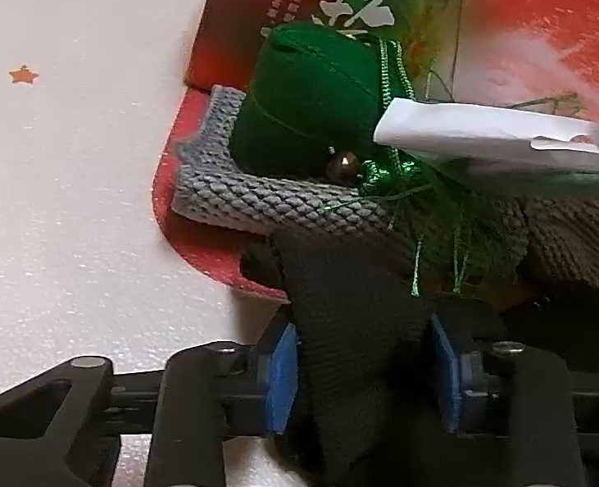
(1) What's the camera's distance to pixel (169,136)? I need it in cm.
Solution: 23.7cm
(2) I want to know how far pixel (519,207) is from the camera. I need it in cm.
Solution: 23.2cm
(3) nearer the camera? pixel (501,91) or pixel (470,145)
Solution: pixel (470,145)
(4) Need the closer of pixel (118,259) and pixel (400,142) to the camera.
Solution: pixel (400,142)
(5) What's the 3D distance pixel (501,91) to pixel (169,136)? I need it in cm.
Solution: 13.8cm
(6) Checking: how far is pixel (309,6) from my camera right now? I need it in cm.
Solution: 22.5cm
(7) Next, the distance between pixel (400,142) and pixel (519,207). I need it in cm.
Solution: 10.0cm
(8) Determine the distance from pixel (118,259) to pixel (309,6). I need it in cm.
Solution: 11.9cm
